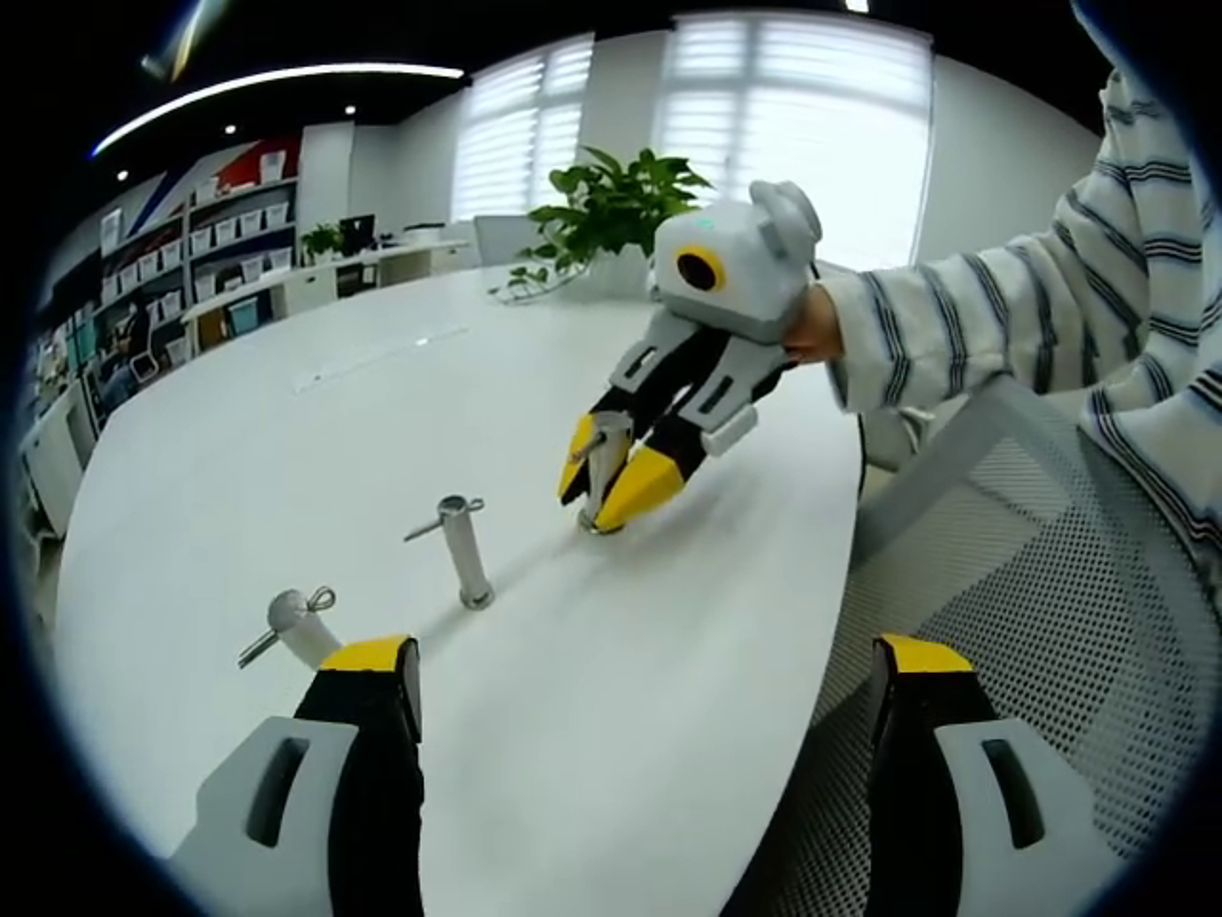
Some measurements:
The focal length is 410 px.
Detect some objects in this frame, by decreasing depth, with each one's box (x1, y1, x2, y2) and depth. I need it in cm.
black computer monitor: [340, 214, 374, 256]; 237.1 cm
green potted plant: [504, 147, 710, 300]; 72.1 cm

